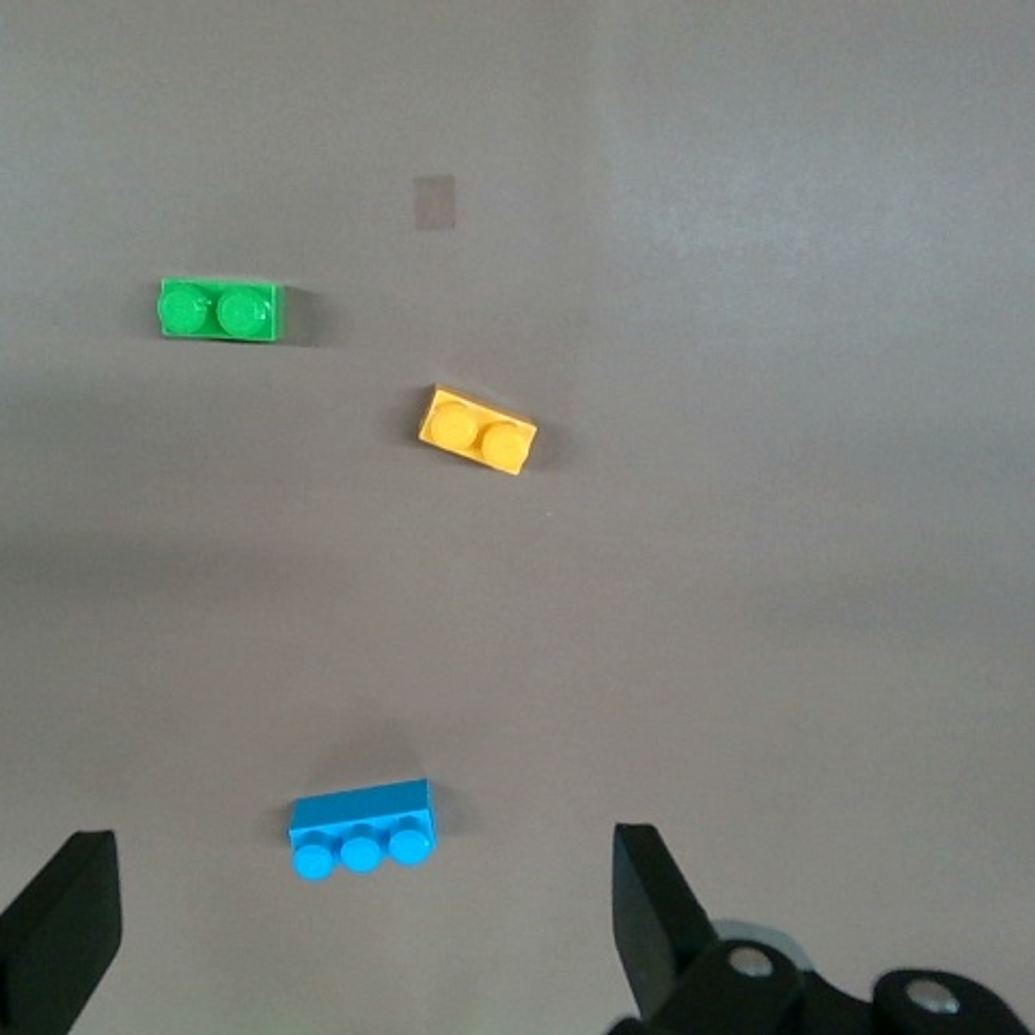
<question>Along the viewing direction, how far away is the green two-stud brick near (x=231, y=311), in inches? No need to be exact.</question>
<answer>Looks like 18 inches.</answer>
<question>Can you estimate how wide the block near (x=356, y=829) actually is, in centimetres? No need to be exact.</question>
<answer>It's about 6 centimetres across.</answer>
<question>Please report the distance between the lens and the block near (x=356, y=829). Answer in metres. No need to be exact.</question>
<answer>Depth: 0.55 metres.</answer>
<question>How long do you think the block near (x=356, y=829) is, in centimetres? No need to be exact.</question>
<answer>Probably 9 centimetres.</answer>
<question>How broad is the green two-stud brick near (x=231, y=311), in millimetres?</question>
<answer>It measures about 29 millimetres.</answer>
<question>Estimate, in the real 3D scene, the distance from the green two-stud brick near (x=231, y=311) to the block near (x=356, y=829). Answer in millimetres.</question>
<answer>About 336 millimetres, straight-line.</answer>
